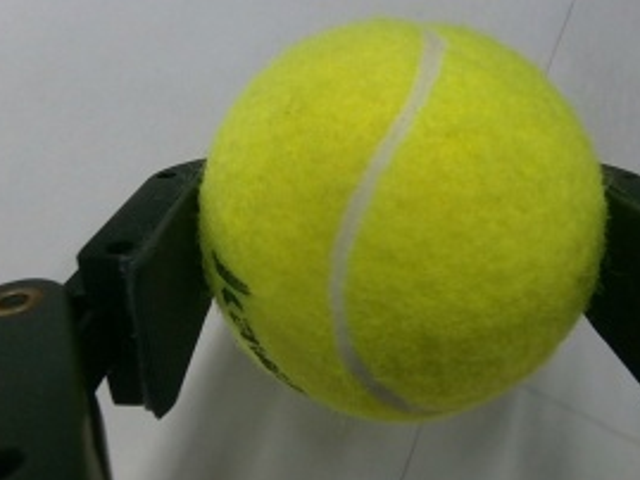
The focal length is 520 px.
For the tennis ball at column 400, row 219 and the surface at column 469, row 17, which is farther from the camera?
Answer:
The surface at column 469, row 17 is the more distant one.
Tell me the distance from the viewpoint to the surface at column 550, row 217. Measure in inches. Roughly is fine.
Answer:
Roughly 2 in.
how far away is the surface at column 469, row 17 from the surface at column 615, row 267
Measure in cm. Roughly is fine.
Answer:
~13 cm
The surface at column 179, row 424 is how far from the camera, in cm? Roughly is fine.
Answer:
That's 12 cm.
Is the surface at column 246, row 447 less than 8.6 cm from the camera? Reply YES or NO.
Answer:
NO
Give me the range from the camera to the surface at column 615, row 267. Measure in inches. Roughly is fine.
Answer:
Estimated at 3 in.
